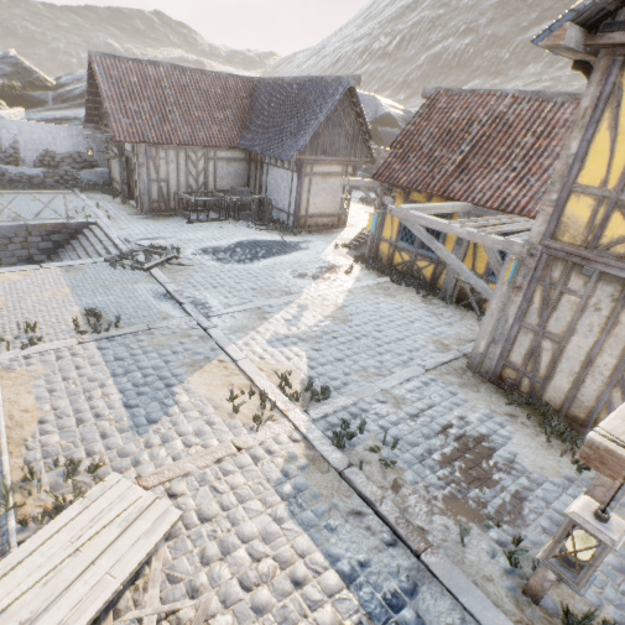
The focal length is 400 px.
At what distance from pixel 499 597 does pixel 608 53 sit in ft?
24.7

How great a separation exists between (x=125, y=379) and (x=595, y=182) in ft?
28.0

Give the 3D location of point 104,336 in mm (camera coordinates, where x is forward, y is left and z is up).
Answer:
(8164, 4448, -496)

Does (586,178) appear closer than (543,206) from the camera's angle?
Yes

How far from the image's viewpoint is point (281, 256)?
14235 mm

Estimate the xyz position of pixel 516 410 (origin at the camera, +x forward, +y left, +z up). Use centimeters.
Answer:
(783, -388, -187)

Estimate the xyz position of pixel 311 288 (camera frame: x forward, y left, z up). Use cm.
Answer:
(1191, 8, 71)

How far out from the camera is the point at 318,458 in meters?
6.01

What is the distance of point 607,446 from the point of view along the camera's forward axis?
2.52 meters

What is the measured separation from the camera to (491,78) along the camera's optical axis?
8161 cm

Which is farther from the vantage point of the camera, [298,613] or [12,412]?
[12,412]

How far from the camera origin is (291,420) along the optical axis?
660 cm

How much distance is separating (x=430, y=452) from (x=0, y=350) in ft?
26.6

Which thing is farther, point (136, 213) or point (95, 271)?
point (136, 213)

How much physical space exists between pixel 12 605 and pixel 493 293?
8.53 m

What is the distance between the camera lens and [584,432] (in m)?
7.17

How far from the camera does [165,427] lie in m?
6.12

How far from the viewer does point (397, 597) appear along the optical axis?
4399 mm

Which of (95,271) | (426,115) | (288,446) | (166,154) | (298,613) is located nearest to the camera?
(298,613)

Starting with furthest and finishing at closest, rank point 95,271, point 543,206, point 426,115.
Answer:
point 426,115, point 95,271, point 543,206

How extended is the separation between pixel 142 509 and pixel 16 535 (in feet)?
4.50

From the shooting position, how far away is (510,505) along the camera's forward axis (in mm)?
5763

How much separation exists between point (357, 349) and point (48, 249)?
13.1 meters
